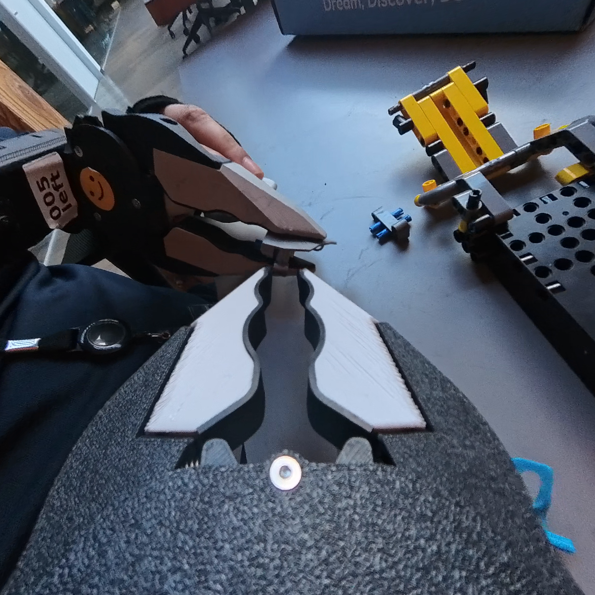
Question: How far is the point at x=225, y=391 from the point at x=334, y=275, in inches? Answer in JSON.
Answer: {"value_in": 5.2}

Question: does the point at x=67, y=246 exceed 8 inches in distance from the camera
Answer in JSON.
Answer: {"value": true}

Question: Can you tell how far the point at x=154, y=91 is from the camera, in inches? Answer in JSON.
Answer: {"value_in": 107.1}

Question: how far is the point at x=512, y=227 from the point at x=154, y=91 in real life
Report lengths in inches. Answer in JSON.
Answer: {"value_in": 143.8}

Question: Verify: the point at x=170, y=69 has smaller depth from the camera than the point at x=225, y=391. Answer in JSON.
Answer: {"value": false}

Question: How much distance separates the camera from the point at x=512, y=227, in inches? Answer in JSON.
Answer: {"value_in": 5.3}

